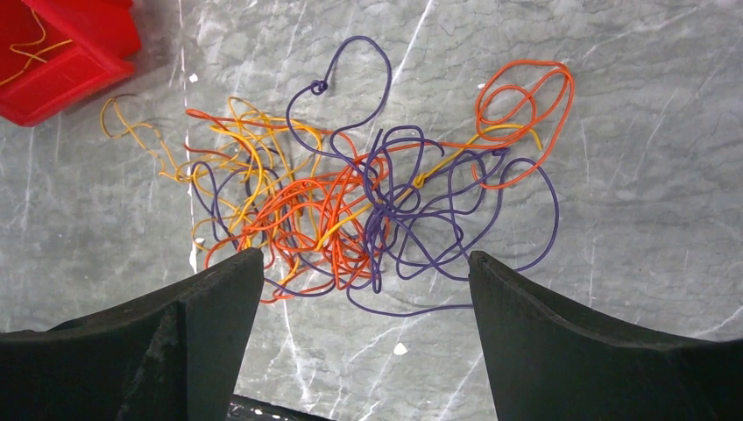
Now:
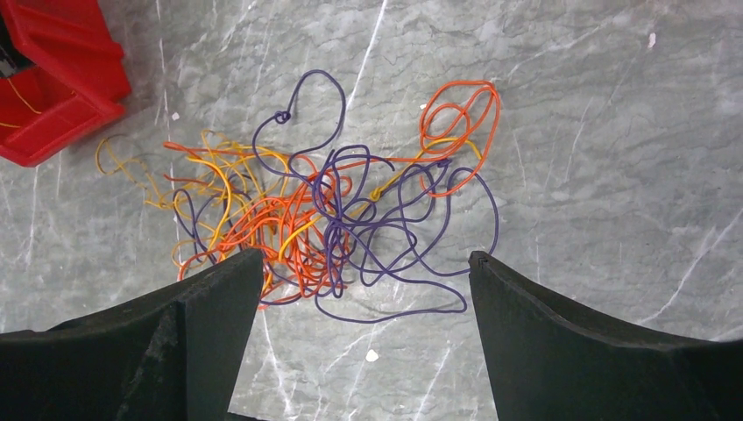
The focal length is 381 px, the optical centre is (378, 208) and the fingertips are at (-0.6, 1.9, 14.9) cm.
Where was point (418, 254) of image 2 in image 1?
[463, 248]
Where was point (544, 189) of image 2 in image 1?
[609, 186]
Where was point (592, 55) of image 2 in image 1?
[685, 40]
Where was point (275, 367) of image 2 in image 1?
[294, 354]
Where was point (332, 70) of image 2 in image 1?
[379, 37]
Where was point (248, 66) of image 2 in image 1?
[280, 26]
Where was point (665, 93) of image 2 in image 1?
out of view
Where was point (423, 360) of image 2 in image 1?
[455, 357]
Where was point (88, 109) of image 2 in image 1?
[93, 65]
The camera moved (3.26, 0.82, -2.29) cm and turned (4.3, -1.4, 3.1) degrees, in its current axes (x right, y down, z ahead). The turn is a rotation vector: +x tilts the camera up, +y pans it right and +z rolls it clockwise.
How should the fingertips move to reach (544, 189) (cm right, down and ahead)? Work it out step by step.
Same point in image 1: (609, 186)
Lens distortion: small
Corrected for the turn = (609, 186) rotated by (-4.3, 1.4, -3.1) degrees = (620, 202)
Shift in x = 620 - 544 = 76 px
Pixels from centre = 620 - 378 = 242 px
Depth = (focal length * move right - pixels from centre * move ahead) / shift = (381 * 3.26 - 242 * (-2.29)) / 76 = (1242.06 - (-554.18)) / 76 = 1796.24 / 76 = 23.6 cm
Right of the camera = (x - centre x) * depth / focal length = (544 - 378) * 23.6 / 381 = 10.3 cm
Down from the camera = (y - centre y) * depth / focal length = (189 - 208) * 23.6 / 381 = -1.2 cm
From the fingertips = (right, down, depth) - fingertips = (10.3, -1.2, 23.6) - (-0.6, 1.9, 14.9) = (10.9, -3.1, 8.7) cm
Between the fingers? no
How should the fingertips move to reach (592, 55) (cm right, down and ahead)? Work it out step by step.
Same point in image 1: (685, 40)
Lens distortion: small
Corrected for the turn = (685, 40) rotated by (-4.3, 1.4, -3.1) degrees = (682, 54)
Shift in x = 682 - 592 = 90 px
Pixels from centre = 682 - 378 = 304 px
Depth = (focal length * move right - pixels from centre * move ahead) / shift = (381 * 3.26 - 304 * (-2.29)) / 90 = (1242.06 - (-696.16)) / 90 = 1938.22 / 90 = 21.5 cm
Right of the camera ~ 12.2 cm
Down from the camera ~ -8.8 cm
From the fingertips = (right, down, depth) - fingertips = (12.2, -8.8, 21.5) - (-0.6, 1.9, 14.9) = (12.8, -10.7, 6.6) cm
Between the fingers? no
